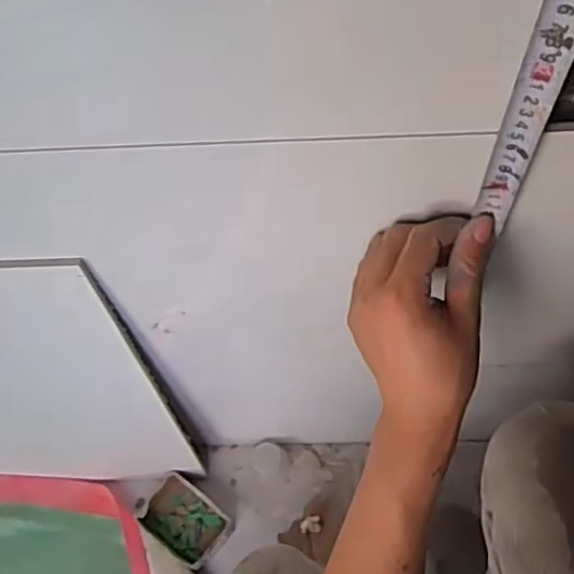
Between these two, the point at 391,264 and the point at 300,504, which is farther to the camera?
the point at 300,504

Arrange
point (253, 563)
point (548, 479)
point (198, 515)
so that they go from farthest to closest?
point (198, 515) → point (253, 563) → point (548, 479)

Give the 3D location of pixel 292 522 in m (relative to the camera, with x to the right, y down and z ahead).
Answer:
(0.009, 0.356, 1.028)

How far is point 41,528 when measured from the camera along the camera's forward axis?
104.2cm

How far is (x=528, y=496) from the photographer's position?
0.52 metres

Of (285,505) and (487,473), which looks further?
(285,505)

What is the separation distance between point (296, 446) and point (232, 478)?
0.363 feet

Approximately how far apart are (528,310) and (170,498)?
23.55 inches

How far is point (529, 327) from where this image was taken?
788 mm

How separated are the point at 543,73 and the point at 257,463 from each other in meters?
0.80

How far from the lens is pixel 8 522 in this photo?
103.1 cm

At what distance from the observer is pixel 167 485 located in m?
1.03

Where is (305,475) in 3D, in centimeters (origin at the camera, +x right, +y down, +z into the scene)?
(2.9, 29.1, 104.9)

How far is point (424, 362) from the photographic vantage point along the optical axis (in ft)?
1.48

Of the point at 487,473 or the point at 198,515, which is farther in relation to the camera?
the point at 198,515

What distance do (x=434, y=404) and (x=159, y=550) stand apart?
64.1 centimetres

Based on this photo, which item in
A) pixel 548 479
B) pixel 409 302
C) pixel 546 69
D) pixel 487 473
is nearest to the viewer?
pixel 546 69

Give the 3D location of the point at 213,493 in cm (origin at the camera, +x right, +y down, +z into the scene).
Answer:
(-11.2, 31.6, 104.4)

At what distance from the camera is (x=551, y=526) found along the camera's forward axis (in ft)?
1.67

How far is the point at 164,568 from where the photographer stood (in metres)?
0.95

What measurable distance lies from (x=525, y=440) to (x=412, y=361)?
0.16 m

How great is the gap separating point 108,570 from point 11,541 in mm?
158

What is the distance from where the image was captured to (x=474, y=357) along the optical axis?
471mm
